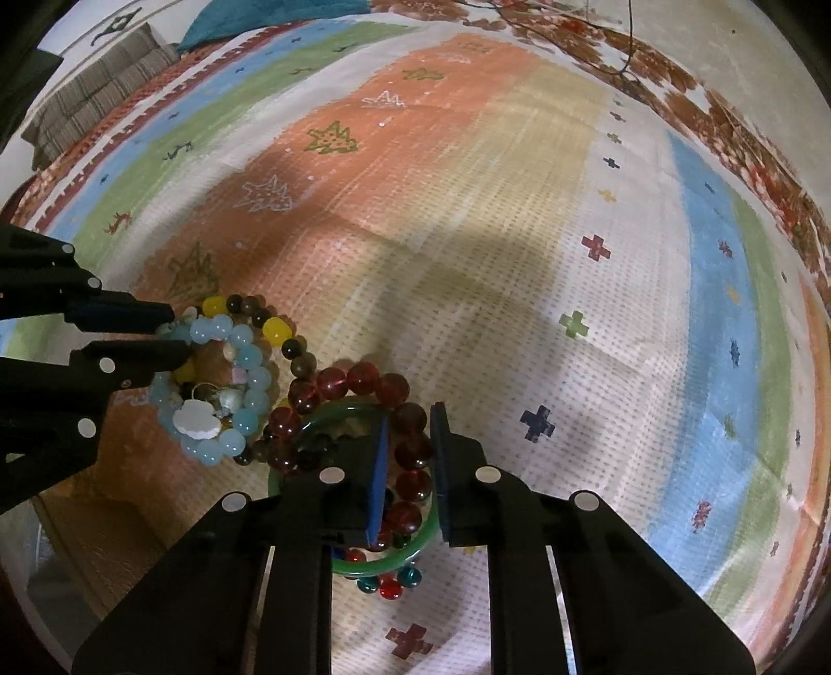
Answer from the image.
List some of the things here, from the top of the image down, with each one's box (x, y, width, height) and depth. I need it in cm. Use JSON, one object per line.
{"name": "light blue bead bracelet", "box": [149, 307, 128, 159], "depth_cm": 10.6}
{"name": "green bangle", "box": [268, 396, 171, 182], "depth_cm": 12.2}

